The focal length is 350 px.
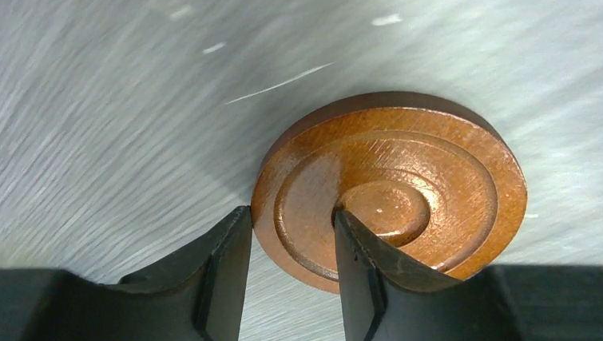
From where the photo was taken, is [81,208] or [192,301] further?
[81,208]

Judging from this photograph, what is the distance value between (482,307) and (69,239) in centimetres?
20.9

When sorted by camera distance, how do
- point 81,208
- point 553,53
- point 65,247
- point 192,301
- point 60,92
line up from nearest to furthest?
point 192,301 → point 553,53 → point 60,92 → point 81,208 → point 65,247

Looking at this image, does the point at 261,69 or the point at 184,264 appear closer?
the point at 184,264

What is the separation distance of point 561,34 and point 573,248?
107 millimetres

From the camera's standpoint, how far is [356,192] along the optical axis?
13.9 centimetres

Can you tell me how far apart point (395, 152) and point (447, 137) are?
1.8 cm

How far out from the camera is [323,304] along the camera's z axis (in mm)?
205

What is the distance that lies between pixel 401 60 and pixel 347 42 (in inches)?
0.72

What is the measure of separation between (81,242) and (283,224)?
118mm

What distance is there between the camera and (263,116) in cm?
12.9

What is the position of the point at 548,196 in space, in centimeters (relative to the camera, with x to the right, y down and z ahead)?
(10.2, 1.1, 14.2)

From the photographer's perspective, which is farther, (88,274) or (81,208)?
(88,274)

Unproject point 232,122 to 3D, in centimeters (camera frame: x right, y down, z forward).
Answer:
(-2.6, -1.8, 13.1)

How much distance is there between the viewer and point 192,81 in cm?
12.2

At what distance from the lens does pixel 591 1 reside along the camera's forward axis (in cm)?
9.8

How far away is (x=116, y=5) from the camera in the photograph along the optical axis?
0.108 metres

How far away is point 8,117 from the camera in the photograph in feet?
0.450

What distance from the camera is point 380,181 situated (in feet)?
0.441

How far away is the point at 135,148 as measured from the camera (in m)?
0.142

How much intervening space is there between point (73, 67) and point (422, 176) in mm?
134

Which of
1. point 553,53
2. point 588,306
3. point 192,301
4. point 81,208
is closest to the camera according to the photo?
point 588,306

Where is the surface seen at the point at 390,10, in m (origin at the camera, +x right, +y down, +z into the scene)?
(0.027, -0.048, 0.103)
